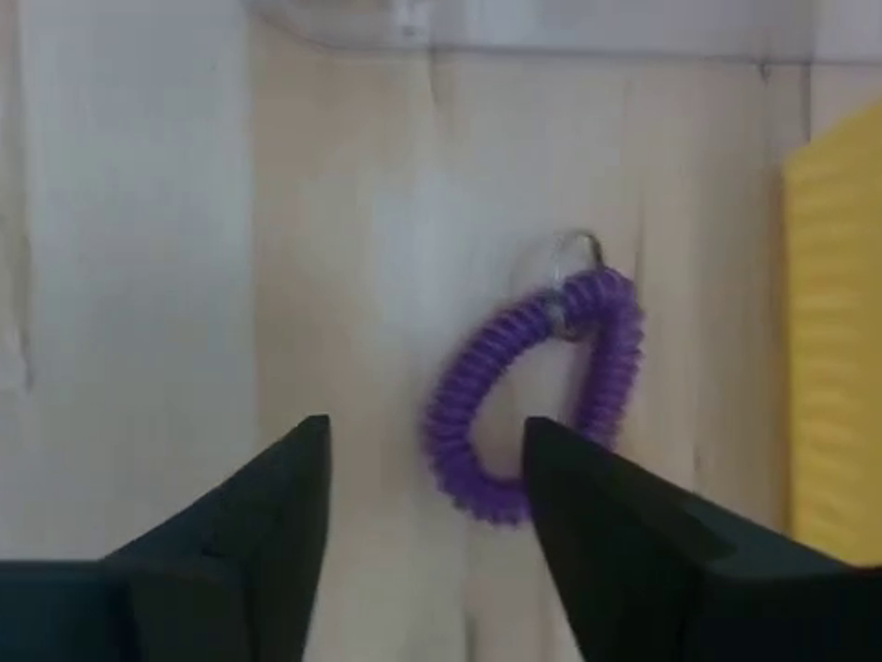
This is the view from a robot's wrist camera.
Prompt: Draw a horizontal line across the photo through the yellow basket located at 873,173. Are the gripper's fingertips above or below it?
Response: Below

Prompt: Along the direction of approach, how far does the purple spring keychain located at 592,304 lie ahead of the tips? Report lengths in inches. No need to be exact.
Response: Roughly 1 in

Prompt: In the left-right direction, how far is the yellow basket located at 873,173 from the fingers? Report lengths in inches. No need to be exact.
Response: Right: 3 in

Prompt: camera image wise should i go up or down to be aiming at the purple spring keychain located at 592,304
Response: Up

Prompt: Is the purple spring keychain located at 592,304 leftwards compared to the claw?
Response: No

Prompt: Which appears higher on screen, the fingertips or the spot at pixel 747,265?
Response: The spot at pixel 747,265

